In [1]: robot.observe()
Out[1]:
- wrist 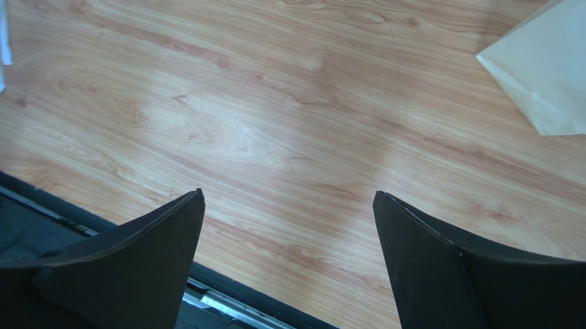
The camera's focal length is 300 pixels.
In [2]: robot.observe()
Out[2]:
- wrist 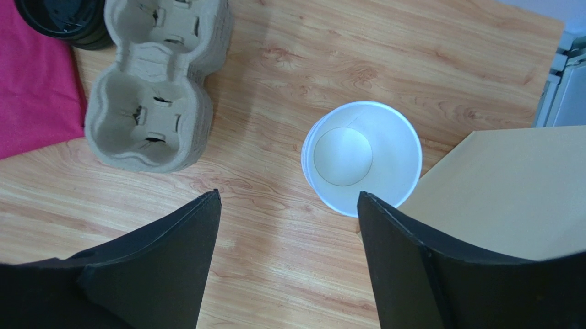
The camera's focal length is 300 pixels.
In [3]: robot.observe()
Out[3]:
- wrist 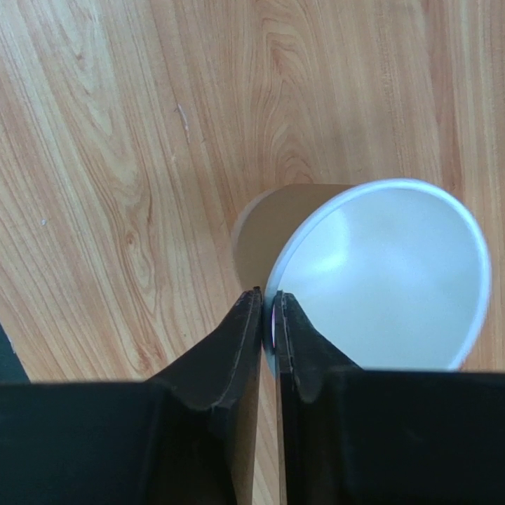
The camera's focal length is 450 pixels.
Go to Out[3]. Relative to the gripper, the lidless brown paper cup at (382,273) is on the right.
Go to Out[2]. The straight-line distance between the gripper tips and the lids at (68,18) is 35.2 centimeters.
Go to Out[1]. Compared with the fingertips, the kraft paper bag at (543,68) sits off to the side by 25.4 centimeters right.
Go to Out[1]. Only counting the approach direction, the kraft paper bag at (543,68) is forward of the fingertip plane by 17.8 centimeters.
